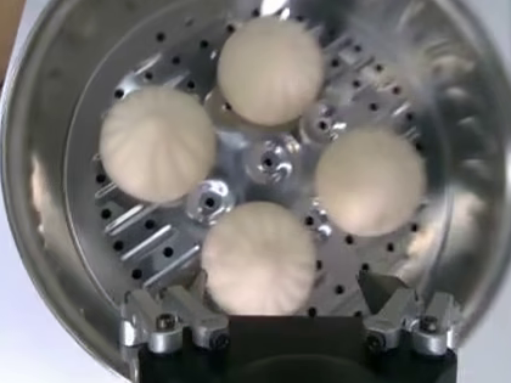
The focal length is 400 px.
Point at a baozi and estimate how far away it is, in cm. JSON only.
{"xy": [258, 258], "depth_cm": 23.1}
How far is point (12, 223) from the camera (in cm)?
19.9
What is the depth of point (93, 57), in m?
0.275
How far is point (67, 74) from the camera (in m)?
0.255
